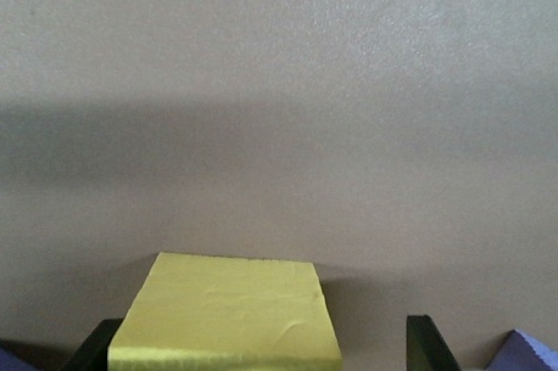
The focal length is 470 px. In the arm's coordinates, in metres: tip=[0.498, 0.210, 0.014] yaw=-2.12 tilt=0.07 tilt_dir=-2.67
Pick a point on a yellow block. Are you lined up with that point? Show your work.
Yellow block: pixel (228, 341)
Where the gripper would land: (268, 324)
Offset right in the image ≈ -0.011 m
Offset up in the image ≈ 0.016 m (measured parallel to the ground, though from here the point appears below the landing spot)
Image right, in the arm's axes = (cos(yaw), sin(yaw)) = (cos(-2.12), sin(-2.12)) = (-0.522, -0.853)
Image up, in the arm's axes = (-sin(yaw), cos(yaw)) = (0.853, -0.522)
Move = offset right × image right + offset up × image up = -0.011 × (-0.522, -0.853) + 0.016 × (0.853, -0.522) = (0.019, 0.001) m
Goal = tip + move = (0.498, 0.210) + (0.019, 0.001) = (0.517, 0.211) m
Distance to move = √(0.019² + 0.001²) = 0.019 m
Lined up (within 0.02 m)? 0.019 < 0.02, so yes
